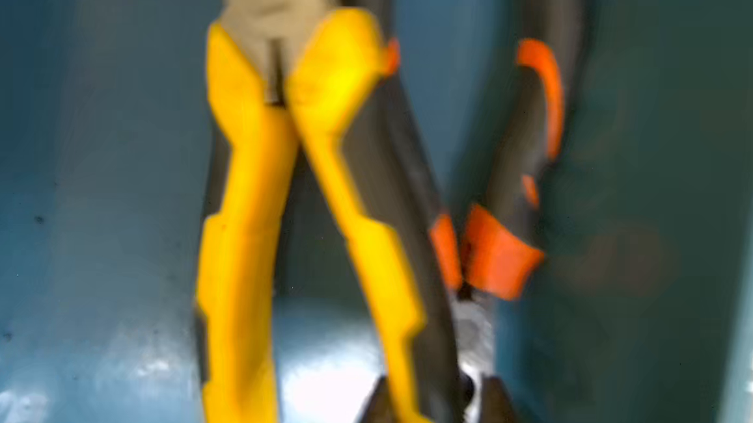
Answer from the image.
(1) Which border of the image, left or right, is farther from the pliers at (238, 195)?
Solution: right
(2) Compared with the right side of the image, does the left side show more or less of the storage box at (41, 182)?
Solution: more
